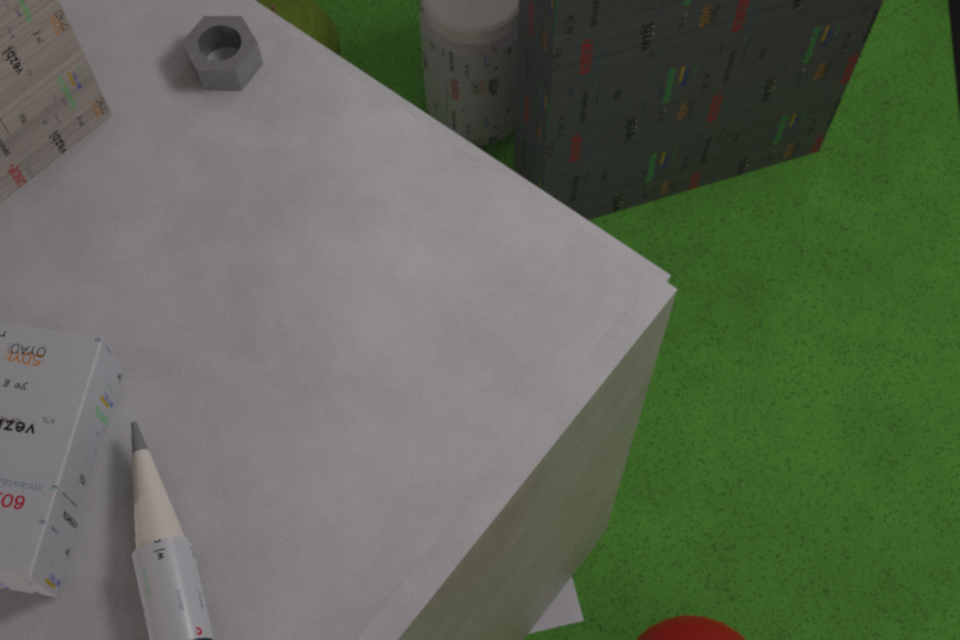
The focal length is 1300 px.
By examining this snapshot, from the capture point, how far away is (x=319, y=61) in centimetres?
51.4

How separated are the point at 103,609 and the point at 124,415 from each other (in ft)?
0.221

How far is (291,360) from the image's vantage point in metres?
0.460

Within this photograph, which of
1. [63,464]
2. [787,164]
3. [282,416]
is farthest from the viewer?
[787,164]

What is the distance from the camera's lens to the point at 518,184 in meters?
0.490

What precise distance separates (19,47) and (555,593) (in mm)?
429

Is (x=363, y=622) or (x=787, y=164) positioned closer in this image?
(x=363, y=622)

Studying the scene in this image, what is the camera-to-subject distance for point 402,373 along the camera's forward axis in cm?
45.8

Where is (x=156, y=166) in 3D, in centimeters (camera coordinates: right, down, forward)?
(-12.3, -5.8, 49.4)

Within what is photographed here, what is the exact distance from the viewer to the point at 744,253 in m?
0.839

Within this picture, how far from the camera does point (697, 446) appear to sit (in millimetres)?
784

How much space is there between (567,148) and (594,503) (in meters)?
0.225

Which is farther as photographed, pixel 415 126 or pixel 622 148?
pixel 622 148

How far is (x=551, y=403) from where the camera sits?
1.484ft

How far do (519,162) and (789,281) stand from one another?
188 millimetres

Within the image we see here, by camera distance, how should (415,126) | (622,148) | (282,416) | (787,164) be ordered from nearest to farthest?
(282,416)
(415,126)
(622,148)
(787,164)

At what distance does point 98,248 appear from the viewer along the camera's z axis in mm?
480

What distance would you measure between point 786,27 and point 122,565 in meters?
0.474

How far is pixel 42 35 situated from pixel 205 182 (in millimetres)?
79

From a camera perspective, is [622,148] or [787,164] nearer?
[622,148]

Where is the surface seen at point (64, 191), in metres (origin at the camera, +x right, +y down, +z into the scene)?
(-0.156, -0.048, 0.490)

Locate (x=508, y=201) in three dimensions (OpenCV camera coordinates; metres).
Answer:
(0.011, -0.044, 0.487)

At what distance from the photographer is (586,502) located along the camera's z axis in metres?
0.610
